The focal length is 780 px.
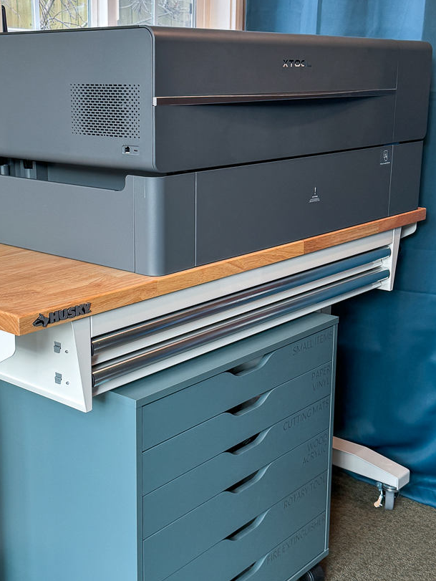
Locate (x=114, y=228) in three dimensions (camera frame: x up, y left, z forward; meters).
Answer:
(0.09, 0.16, 1.18)

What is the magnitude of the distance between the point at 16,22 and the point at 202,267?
885 millimetres

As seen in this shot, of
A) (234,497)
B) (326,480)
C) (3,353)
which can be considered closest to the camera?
(3,353)

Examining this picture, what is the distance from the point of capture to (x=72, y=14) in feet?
6.16

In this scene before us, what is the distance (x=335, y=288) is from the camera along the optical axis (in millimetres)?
1665

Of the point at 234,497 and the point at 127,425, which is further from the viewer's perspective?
the point at 234,497

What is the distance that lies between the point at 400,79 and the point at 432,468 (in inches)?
42.0

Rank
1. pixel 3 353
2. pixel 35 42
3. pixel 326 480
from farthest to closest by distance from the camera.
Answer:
pixel 326 480
pixel 35 42
pixel 3 353

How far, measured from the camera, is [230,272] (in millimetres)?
1283

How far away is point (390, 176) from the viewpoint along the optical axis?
1728 mm

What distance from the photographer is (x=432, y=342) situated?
2.10 m

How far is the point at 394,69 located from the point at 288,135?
42 cm

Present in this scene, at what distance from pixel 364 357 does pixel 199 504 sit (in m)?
0.97

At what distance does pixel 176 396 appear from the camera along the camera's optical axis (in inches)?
50.9

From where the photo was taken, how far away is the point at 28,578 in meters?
1.47

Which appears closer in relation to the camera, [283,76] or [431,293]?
[283,76]

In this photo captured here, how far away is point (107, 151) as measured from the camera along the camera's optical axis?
1.16 metres

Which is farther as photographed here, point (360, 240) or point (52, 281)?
point (360, 240)

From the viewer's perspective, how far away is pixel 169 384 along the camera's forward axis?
4.20 ft

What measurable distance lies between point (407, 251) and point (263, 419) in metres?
0.76

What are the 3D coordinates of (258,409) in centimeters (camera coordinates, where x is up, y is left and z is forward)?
(-22, -8, 150)

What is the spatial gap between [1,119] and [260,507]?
34.8 inches

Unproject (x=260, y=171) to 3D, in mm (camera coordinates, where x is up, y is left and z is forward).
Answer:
(199, -71, 1313)
